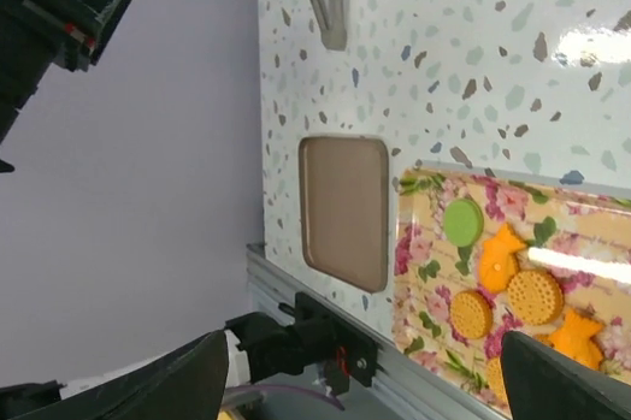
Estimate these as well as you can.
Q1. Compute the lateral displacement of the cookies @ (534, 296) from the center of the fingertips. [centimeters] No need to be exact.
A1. right 14

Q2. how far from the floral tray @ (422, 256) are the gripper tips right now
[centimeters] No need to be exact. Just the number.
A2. 37

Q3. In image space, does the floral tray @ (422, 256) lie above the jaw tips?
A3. yes

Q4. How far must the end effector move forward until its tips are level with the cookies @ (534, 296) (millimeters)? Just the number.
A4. 159

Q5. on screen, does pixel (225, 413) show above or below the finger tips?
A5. below

